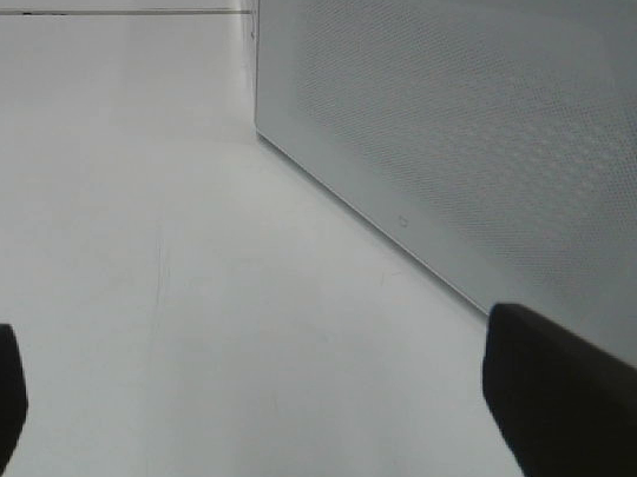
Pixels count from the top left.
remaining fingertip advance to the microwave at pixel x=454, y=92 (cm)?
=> 25.3
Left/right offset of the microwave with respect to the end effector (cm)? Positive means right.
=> +12.3
